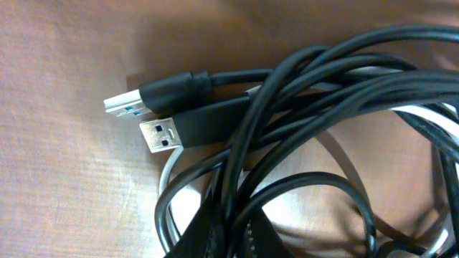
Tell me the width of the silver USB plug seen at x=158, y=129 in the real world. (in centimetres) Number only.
1.3

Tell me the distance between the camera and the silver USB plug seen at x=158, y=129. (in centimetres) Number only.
8.8

